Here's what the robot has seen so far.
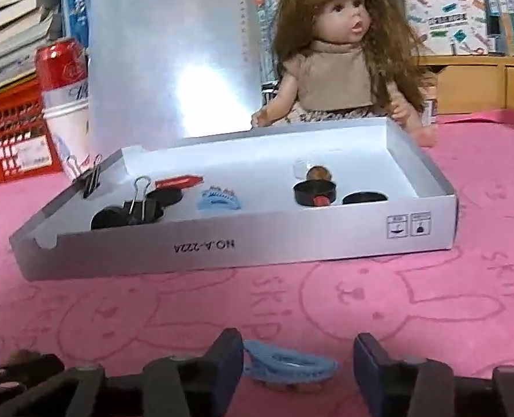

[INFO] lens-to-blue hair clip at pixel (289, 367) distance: 16.1 centimeters.
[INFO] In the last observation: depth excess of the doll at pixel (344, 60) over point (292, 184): 9.2 centimeters.
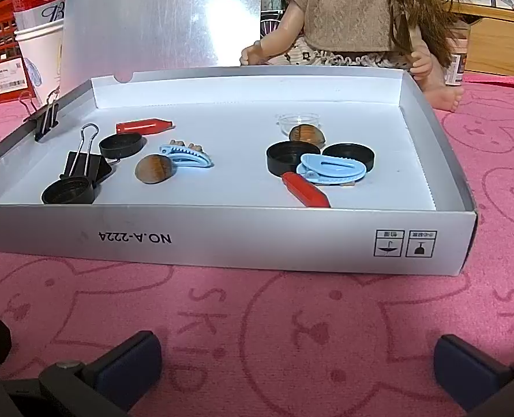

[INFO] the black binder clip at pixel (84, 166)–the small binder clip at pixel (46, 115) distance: 9.4 centimeters.
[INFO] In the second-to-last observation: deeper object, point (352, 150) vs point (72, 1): Point (72, 1).
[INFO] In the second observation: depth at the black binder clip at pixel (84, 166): 27.0 centimeters.
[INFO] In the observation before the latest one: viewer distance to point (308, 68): 48.7 centimeters.
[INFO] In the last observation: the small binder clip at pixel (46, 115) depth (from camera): 32.2 centimeters.
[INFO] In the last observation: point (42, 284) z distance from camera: 19.7 centimeters.
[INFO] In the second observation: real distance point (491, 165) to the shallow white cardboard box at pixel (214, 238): 20.6 centimeters.
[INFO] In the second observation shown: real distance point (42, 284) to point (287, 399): 13.5 centimeters.
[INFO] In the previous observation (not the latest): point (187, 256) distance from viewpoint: 25.9 centimeters.
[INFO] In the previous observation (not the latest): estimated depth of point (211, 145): 46.1 centimeters.
